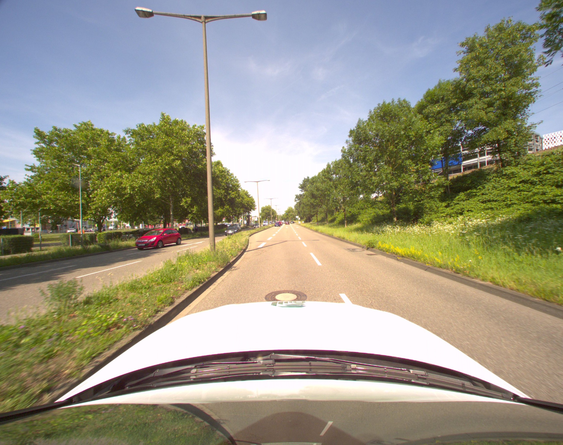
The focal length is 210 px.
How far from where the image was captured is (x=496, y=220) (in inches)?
430

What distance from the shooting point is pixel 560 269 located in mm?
4546

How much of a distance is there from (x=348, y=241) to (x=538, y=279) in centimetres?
1068

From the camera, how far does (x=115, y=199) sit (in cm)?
2256

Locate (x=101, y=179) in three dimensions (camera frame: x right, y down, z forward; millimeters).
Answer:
(-21359, -4741, 24439)

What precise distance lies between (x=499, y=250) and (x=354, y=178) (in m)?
11.0

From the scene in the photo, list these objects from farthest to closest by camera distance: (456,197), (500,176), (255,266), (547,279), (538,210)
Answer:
1. (456,197)
2. (500,176)
3. (538,210)
4. (255,266)
5. (547,279)

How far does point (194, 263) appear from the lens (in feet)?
22.0

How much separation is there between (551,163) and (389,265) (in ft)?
43.7

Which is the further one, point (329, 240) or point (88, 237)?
point (88, 237)

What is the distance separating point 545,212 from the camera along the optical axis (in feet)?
31.3

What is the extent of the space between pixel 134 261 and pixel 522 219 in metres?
17.9

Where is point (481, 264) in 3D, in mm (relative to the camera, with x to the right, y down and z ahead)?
(4810, 1045, 5168)

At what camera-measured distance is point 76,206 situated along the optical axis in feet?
79.7

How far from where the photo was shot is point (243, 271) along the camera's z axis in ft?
21.4

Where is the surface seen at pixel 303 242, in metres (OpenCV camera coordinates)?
(1.38, 1.59, 15.96)

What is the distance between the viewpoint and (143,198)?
26.4 meters

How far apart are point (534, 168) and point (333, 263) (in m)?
15.0

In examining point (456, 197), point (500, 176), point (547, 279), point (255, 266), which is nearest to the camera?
point (547, 279)

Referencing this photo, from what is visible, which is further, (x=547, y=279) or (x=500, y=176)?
(x=500, y=176)

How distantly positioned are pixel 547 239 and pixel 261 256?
31.6ft

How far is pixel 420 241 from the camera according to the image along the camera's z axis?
9.03 m
